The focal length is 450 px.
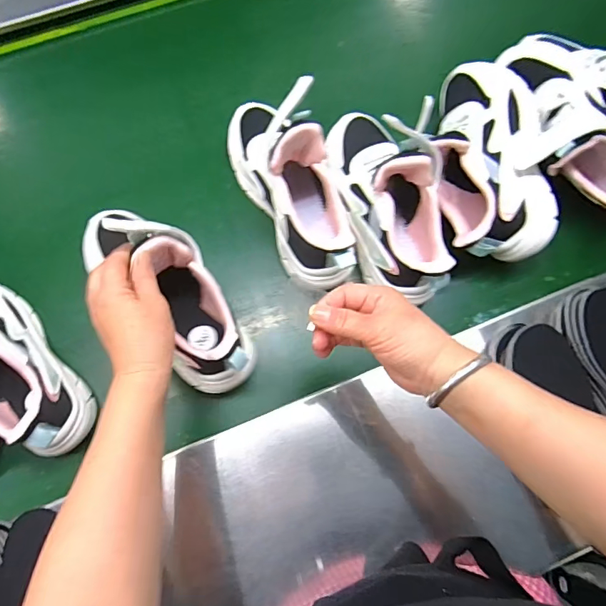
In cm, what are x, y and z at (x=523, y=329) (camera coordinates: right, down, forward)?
(21.7, 2.7, 46.7)

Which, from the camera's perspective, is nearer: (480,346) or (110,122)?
(480,346)

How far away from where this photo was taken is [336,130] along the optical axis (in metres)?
0.538

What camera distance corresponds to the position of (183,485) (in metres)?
0.441

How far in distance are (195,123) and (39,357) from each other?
0.341 metres

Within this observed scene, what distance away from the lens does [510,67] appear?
533 mm

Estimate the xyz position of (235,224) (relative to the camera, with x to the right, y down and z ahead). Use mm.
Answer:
(-84, -95, 545)

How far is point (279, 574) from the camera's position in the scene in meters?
0.419

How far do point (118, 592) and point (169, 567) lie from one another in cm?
17.5

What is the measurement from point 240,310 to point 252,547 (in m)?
0.245

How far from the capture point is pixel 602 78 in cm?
54.4

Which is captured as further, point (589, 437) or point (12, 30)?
point (12, 30)

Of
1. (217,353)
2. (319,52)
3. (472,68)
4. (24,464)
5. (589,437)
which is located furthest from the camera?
(319,52)

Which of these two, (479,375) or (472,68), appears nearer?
(479,375)

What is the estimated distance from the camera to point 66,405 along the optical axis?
42.9cm

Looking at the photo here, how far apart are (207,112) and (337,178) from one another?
20.1 cm

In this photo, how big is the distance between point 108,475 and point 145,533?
46 millimetres

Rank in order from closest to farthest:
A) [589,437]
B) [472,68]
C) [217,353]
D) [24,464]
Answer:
[589,437], [217,353], [24,464], [472,68]

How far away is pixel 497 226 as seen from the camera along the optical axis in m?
0.484

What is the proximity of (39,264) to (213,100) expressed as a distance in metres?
0.303

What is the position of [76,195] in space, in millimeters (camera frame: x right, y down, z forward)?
(-283, -134, 546)

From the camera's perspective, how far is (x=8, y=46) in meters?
0.549

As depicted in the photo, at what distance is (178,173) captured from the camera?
559 mm
